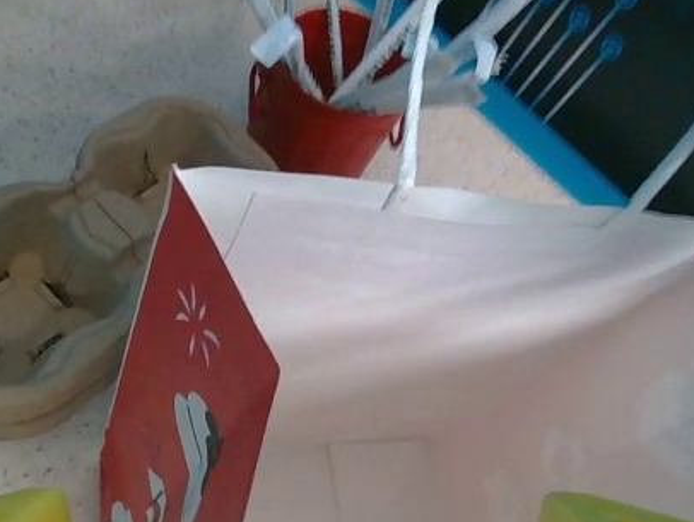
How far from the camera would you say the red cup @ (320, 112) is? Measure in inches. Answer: Approximately 15.7 inches.
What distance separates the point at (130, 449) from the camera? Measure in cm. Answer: Approximately 25.9 centimeters.
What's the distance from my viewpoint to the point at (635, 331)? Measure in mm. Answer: Approximately 274 millimeters.
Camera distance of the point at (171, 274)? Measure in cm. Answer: Approximately 17.3 centimeters.
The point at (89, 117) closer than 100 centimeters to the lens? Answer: Yes.
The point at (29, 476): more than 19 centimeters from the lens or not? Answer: Yes.
